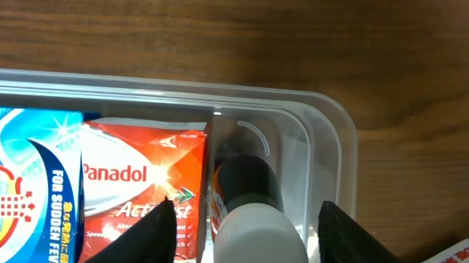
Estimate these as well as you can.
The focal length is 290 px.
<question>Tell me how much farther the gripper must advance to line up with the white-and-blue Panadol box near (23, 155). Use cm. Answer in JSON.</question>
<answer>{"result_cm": 6.7}</answer>
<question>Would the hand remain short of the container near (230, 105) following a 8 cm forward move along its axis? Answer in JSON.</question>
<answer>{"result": true}</answer>
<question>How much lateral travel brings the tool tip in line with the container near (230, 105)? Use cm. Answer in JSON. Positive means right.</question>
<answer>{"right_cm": -1.2}</answer>
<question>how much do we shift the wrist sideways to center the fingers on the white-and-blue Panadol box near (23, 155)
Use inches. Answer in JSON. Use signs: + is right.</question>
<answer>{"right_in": -5.1}</answer>
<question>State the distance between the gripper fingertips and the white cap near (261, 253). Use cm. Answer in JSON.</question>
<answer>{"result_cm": 2.6}</answer>
